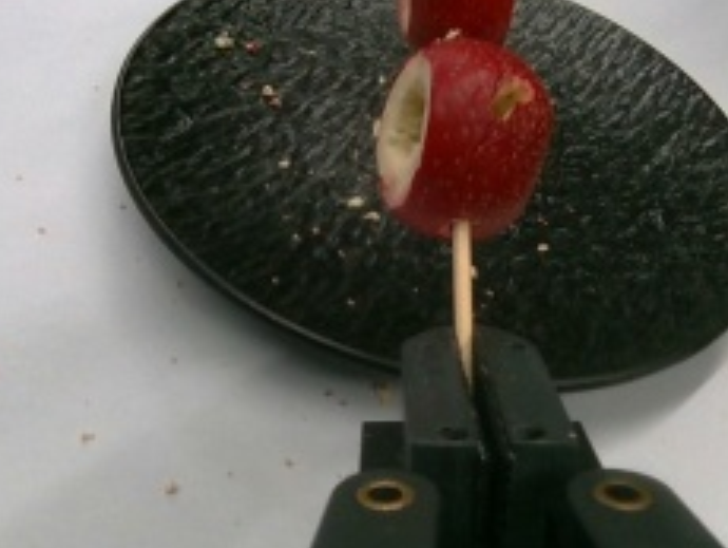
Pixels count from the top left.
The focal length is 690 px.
<question>how wide would u say the fruit slice at (x=470, y=115) is
Answer in a sentence.</question>
<answer>The physical width of the fruit slice at (x=470, y=115) comes out to 2.6 cm.</answer>
<question>Tell which is farther away: the black plate or the fruit slice at (x=470, y=115). Answer in a sentence.</question>
<answer>As for the black plate and the fruit slice at (x=470, y=115), the farther away is the black plate.</answer>
